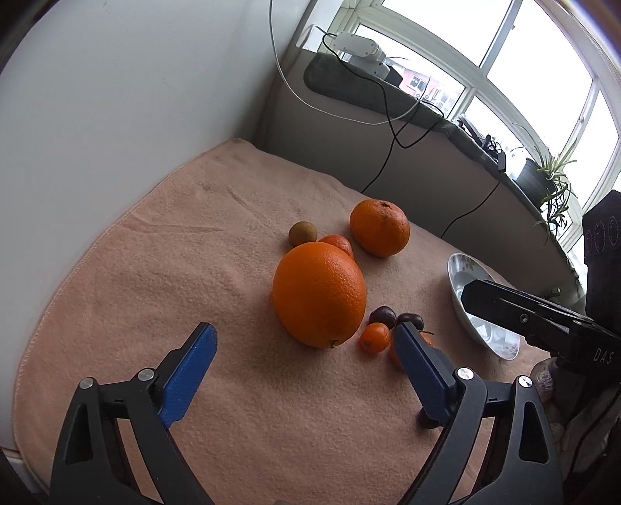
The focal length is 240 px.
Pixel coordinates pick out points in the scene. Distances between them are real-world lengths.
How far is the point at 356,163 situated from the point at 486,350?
1.377 ft

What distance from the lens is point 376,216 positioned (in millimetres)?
246

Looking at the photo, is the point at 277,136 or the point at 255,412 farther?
the point at 277,136

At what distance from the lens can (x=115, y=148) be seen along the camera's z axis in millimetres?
116

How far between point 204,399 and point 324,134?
480mm

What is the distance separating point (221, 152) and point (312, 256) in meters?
0.24

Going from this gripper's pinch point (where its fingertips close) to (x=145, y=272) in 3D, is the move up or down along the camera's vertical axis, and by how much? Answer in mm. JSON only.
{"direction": "up", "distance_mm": 25}

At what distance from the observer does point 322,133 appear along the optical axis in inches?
17.37

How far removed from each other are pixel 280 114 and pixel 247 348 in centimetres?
45.8

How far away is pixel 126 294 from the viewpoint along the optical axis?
13.0 centimetres

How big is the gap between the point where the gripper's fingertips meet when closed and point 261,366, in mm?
46

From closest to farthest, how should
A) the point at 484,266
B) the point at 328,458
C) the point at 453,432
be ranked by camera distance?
the point at 453,432, the point at 328,458, the point at 484,266

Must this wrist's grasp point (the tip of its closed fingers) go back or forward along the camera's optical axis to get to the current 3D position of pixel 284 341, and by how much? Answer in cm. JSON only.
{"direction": "forward", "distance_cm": 2.8}

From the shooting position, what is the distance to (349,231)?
0.28m

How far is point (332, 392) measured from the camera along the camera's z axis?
145 mm

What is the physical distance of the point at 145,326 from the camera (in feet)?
0.41

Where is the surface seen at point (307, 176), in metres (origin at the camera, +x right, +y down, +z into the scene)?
(0.002, -0.120, 0.337)

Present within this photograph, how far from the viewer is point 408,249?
1.023ft

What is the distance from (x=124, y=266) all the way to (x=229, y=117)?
0.870ft

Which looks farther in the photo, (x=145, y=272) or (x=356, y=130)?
(x=356, y=130)

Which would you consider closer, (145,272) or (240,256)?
(145,272)

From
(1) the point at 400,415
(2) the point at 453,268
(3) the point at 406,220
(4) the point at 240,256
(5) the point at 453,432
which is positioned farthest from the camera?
(2) the point at 453,268

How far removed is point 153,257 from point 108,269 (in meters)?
0.04

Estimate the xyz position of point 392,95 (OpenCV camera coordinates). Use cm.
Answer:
(17.0, -31.6, 36.3)

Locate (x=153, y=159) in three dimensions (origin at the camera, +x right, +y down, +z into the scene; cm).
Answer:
(-14.0, -9.1, 17.3)

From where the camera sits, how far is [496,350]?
0.22 m

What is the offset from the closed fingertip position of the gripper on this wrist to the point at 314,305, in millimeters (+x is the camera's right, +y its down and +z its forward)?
(5, -7, 8)
